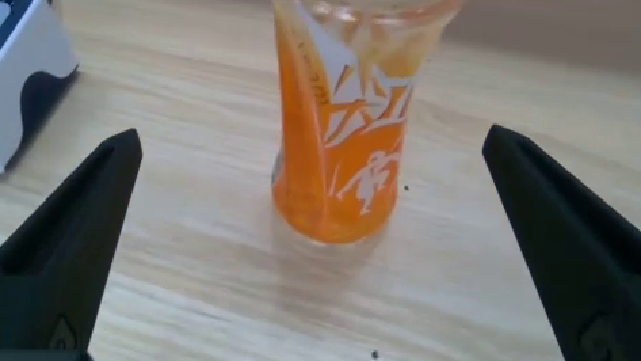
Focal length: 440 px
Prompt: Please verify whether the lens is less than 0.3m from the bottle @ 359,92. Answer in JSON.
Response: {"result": true}

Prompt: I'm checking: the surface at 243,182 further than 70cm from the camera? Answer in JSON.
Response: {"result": false}

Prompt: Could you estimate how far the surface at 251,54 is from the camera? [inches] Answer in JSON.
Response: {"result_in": 13.8}

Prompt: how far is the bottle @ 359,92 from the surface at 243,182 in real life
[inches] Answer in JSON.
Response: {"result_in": 5.5}

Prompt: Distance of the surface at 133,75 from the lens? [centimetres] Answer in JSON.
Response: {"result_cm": 33.3}

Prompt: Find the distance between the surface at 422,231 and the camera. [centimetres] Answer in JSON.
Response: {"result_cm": 27.0}

